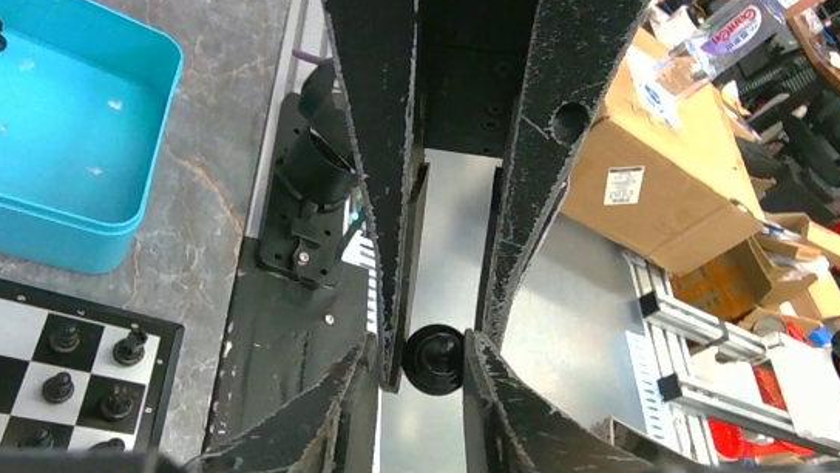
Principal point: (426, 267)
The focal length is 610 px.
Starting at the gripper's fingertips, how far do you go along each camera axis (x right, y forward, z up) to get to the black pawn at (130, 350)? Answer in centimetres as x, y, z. (-17.5, 21.1, -3.0)
